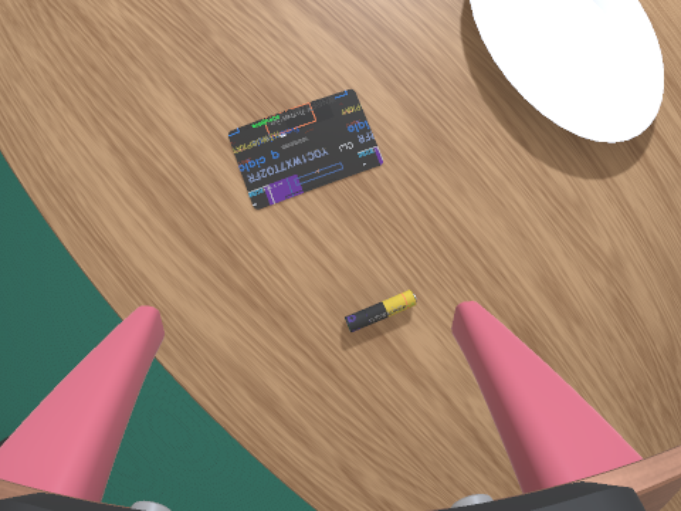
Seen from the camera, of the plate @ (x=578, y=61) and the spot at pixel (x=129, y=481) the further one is the spot at pixel (x=129, y=481).
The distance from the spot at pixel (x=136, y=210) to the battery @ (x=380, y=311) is 16.7 cm.
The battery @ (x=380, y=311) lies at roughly 25.0 cm from the camera.
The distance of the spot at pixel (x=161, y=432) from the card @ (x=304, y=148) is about 106.9 cm.
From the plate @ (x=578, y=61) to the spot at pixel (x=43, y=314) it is 131.3 cm.
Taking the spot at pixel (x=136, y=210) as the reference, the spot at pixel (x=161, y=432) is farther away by 78.3 cm.
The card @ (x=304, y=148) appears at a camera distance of 25.4 cm.
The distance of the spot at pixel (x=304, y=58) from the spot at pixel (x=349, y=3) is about 5.5 cm.
